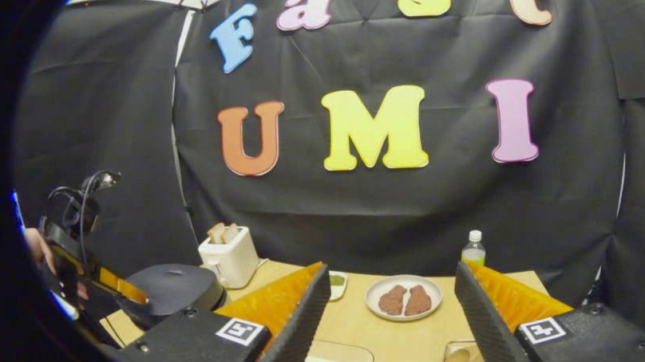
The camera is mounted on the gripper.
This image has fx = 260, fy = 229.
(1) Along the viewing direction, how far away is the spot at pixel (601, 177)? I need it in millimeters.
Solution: 474
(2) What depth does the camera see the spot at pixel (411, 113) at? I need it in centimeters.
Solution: 76.6
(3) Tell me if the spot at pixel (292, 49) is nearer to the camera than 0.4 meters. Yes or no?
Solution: No
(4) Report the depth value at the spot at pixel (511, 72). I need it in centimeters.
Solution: 59.3
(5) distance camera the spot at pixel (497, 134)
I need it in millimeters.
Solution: 646
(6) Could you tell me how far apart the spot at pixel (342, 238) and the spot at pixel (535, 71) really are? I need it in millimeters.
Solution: 955
